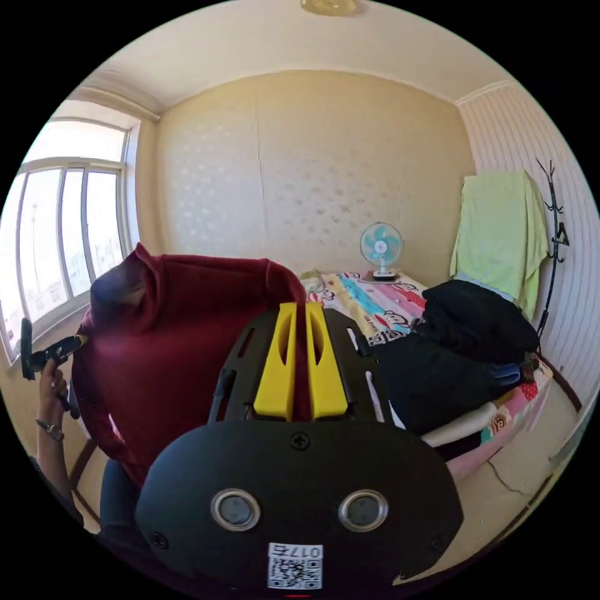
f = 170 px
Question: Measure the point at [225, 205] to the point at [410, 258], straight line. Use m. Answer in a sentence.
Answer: The Euclidean distance from the point at [225, 205] to the point at [410, 258] measures 2.05 metres.

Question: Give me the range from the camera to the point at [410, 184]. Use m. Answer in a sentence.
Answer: From the lens, the point at [410, 184] is about 1.35 metres away.

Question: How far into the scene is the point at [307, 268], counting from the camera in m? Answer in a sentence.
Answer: The distance from the camera to the point at [307, 268] is 1.76 metres.

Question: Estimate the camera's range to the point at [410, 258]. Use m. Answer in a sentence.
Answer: Seen from the camera, the point at [410, 258] lies at a depth of 1.67 metres.

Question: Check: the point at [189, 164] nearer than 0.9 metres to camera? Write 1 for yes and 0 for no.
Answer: 0

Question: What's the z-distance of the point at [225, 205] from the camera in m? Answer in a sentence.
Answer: From where the picture was taken, the point at [225, 205] is about 1.53 metres away.

